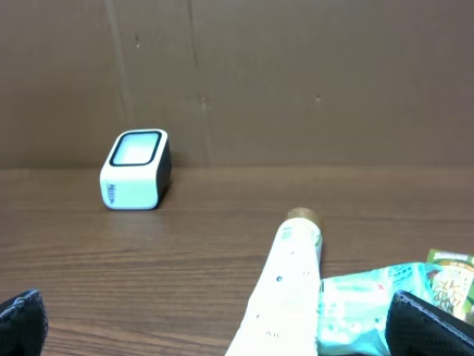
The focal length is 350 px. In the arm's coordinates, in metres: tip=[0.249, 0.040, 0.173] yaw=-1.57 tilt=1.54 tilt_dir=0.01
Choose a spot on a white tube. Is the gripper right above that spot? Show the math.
White tube: at (272, 351)
Where the gripper would land: below the picture
Error right in the picture ≈ 0.026 m
Error up in the picture ≈ 0.106 m
Picture right, in the arm's axes = (cos(yaw), sin(yaw)) = (cos(-1.57), sin(-1.57)) = (0.001, -1.000)
Picture up, in the arm's axes = (-sin(yaw), cos(yaw)) = (1.000, 0.001)
Move = error right * picture right + error up * picture up = 0.026 * (0.001, -1.000) + 0.106 * (1.000, 0.001) = (0.106, -0.026) m
Goal = tip + move = (0.249, 0.040) + (0.106, -0.026) = (0.355, 0.014) m
Distance to move = sqrt(0.106^2 + (-0.026)^2) = 0.109 m
Lined up (within 0.02 m)? 0.109 >= 0.02, so no
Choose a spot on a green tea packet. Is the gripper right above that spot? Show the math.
Green tea packet: at (470, 280)
Where the gripper would land: below the picture
Error right in the picture ≈ 0.179 m
Error up in the picture ≈ 0.136 m
Picture right, in the arm's axes = (cos(yaw), sin(yaw)) = (cos(-1.57), sin(-1.57)) = (0.001, -1.000)
Picture up, in the arm's axes = (-sin(yaw), cos(yaw)) = (1.000, 0.001)
Move = error right * picture right + error up * picture up = 0.179 * (0.001, -1.000) + 0.136 * (1.000, 0.001) = (0.136, -0.179) m
Goal = tip + move = (0.249, 0.040) + (0.136, -0.179) = (0.385, -0.139) m
Distance to move = sqrt(0.136^2 + (-0.179)^2) = 0.225 m
Lined up (within 0.02 m)? 0.225 >= 0.02, so no
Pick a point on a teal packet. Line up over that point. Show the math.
Teal packet: at (356, 295)
Where the gripper would land: below the picture
Error right in the picture ≈ 0.102 m
Error up in the picture ≈ 0.154 m
Picture right, in the arm's axes = (cos(yaw), sin(yaw)) = (cos(-1.57), sin(-1.57)) = (0.001, -1.000)
Picture up, in the arm's axes = (-sin(yaw), cos(yaw)) = (1.000, 0.001)
Move = error right * picture right + error up * picture up = 0.102 * (0.001, -1.000) + 0.154 * (1.000, 0.001) = (0.154, -0.102) m
Goal = tip + move = (0.249, 0.040) + (0.154, -0.102) = (0.403, -0.062) m
Distance to move = sqrt(0.154^2 + (-0.102)^2) = 0.185 m
Already lined up (within 0.02 m)? 0.185 >= 0.02, so no
